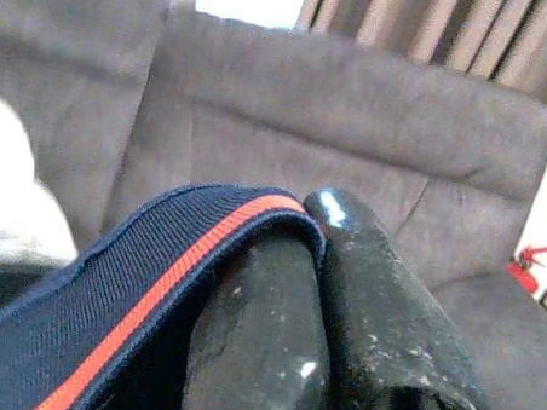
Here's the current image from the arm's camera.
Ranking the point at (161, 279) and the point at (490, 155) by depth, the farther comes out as the point at (490, 155).
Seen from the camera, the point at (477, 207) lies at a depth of 103.7 cm.
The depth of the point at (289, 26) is 104.1 cm.
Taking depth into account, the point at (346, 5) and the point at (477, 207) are 50.0 cm apart.
